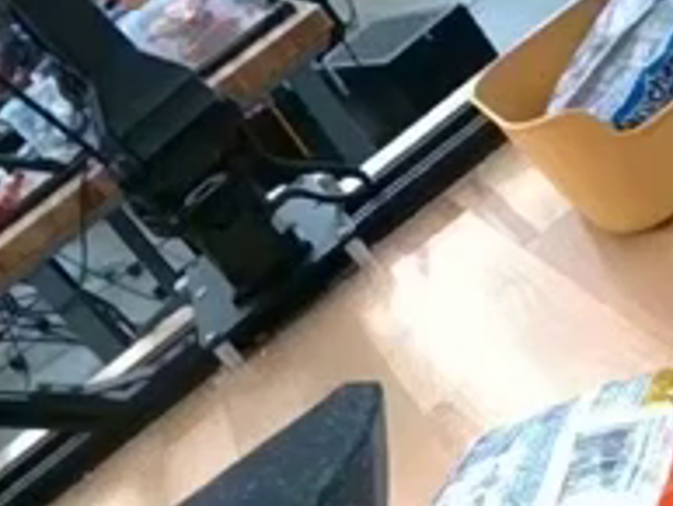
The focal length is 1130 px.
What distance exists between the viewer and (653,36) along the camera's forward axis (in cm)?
52.0

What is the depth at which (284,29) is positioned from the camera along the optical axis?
2115mm

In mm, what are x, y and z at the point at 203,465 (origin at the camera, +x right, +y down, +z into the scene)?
(-71, 119, 651)

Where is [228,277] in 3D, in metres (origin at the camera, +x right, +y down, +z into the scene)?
(-0.070, 0.016, 0.787)

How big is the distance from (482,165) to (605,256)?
9.22 inches

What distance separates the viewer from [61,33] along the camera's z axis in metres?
0.706

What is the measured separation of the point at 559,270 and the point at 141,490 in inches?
11.39

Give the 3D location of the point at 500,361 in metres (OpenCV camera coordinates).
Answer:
(0.078, 0.050, 0.523)

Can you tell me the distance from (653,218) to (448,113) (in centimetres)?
33.7

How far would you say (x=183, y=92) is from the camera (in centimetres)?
71.8

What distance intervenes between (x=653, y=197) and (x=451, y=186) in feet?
0.900

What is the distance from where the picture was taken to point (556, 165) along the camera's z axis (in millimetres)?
533

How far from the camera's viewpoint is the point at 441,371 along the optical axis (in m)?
0.552

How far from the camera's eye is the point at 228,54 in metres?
2.133

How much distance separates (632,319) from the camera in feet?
1.553

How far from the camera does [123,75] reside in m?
0.713
